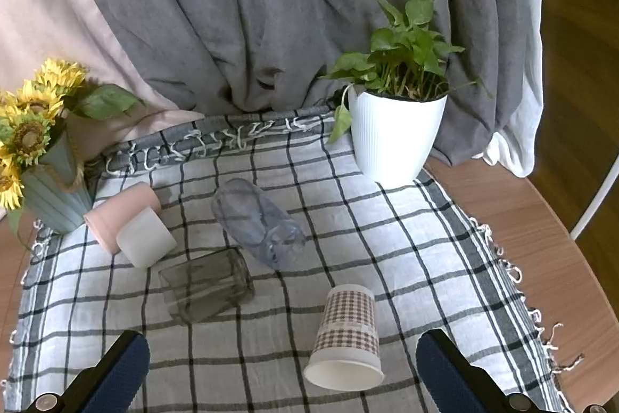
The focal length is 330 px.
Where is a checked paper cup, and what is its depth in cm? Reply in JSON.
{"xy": [347, 341], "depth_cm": 27.5}
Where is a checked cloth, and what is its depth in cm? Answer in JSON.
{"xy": [224, 405], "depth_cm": 30.6}
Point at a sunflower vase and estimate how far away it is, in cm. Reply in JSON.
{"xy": [57, 192], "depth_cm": 42.6}
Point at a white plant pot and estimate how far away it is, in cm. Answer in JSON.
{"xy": [395, 139], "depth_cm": 40.4}
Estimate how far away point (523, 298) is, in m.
0.328
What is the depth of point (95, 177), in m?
0.546
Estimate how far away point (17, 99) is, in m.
0.319
